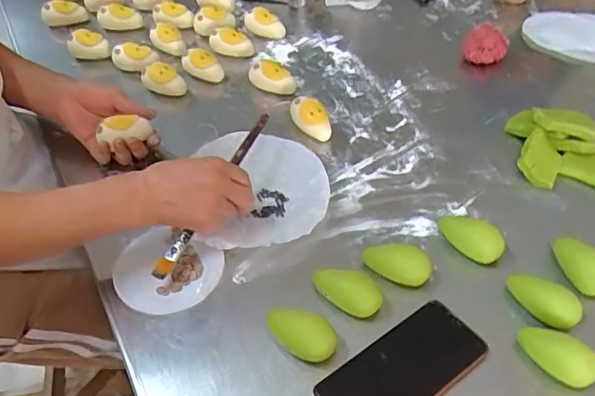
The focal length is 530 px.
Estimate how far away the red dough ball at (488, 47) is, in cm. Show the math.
Opposite edges: (462, 44), (508, 44)
Physical size ≈ 6.9 cm
Size in pixels = 508 − 462 = 46 px
Depth = focal length × physical size ÷ size in pixels = 530 × 6.9 ÷ 46 = 79.5 cm
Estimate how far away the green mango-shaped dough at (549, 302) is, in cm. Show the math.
Opposite edges: (506, 284), (582, 318)
Physical size ≈ 8.0 cm
Size in pixels = √((582 − 506)² + (318 − 284)²) = 83 px
Depth = focal length × physical size ÷ size in pixels = 530 × 8.0 ÷ 83 = 51.1 cm
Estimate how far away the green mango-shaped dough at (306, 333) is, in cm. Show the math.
Opposite edges: (279, 309), (329, 359)
Physical size ≈ 6.8 cm
Size in pixels = √((329 − 279)² + (359 − 309)²) = 71 px
Depth = focal length × physical size ÷ size in pixels = 530 × 6.8 ÷ 71 = 50.8 cm
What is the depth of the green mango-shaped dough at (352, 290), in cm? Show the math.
Opposite edges: (315, 271), (378, 313)
Physical size ≈ 7.4 cm
Size in pixels = √((378 − 315)² + (313 − 271)²) = 76 px
Depth = focal length × physical size ÷ size in pixels = 530 × 7.4 ÷ 76 = 51.6 cm
